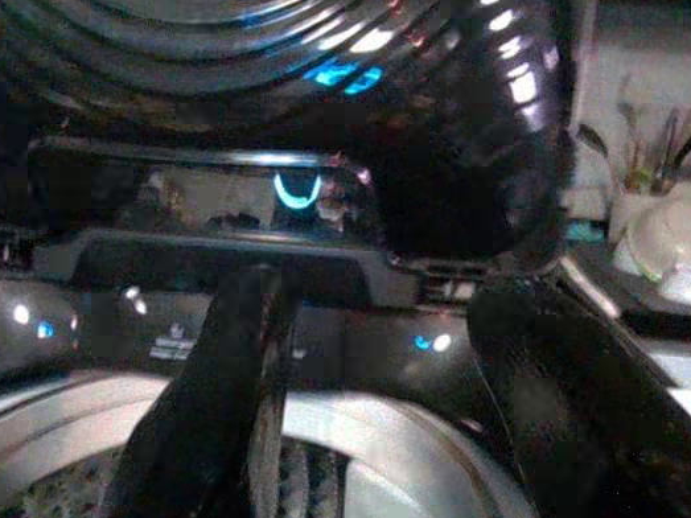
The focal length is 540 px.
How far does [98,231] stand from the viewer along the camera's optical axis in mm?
388

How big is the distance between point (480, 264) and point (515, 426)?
30.7 cm

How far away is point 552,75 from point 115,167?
0.303 m

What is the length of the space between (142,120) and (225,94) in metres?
0.061

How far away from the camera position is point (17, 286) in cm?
39.0

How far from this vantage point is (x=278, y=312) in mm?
85

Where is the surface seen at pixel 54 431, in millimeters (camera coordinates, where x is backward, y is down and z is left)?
(-427, 139, 235)

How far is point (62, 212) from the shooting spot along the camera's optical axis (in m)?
0.387

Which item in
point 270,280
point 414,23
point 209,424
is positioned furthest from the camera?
point 414,23

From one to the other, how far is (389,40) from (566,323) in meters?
0.295

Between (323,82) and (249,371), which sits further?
(323,82)

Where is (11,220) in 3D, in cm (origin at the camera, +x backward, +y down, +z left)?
(-38.9, -2.9, 24.5)

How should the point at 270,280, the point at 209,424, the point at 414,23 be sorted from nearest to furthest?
the point at 209,424
the point at 270,280
the point at 414,23

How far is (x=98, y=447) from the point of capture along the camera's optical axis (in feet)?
1.439

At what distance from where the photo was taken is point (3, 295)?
0.389 meters

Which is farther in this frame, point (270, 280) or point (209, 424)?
point (270, 280)

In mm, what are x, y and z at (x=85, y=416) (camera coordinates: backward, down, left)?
(-428, 128, 211)

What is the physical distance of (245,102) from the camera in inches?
13.89

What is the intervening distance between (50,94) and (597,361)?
390 millimetres

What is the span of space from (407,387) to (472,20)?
252 millimetres

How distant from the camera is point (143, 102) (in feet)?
1.169

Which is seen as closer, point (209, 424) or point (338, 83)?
point (209, 424)

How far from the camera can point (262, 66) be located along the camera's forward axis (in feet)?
1.135
